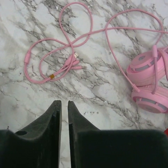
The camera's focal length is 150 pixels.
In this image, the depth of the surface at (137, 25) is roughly 17.8 inches.
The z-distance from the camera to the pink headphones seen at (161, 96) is 13.7 inches.
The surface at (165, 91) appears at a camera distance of 13.8 inches.
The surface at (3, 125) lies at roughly 13.8 inches from the camera.
